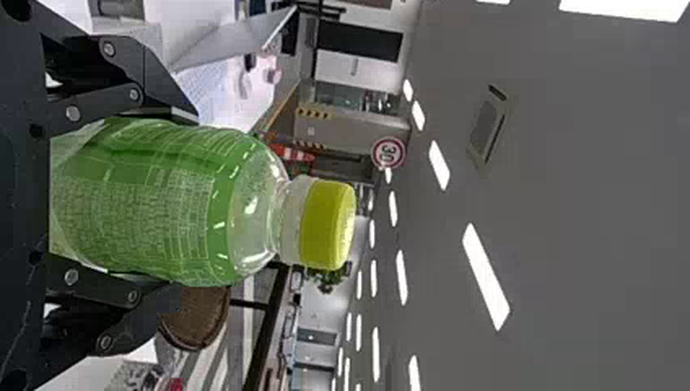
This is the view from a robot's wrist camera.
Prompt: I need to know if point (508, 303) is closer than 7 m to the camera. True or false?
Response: True.

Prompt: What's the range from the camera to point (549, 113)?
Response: 2.94 m.

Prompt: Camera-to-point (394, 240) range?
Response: 7.81 m.

